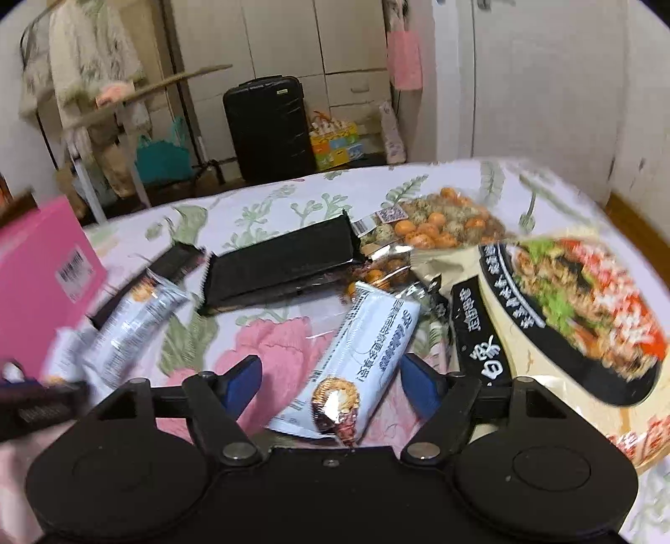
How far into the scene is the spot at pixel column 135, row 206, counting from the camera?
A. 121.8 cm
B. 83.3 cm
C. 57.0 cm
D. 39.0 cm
A
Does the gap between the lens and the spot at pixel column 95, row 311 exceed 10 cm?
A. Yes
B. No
A
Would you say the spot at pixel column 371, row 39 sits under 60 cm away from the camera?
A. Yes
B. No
B
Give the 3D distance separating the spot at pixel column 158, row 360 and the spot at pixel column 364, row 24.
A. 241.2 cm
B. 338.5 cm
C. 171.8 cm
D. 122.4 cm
C
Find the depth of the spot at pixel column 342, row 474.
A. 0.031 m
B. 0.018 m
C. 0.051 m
C
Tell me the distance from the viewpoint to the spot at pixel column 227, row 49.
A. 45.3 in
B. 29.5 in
A
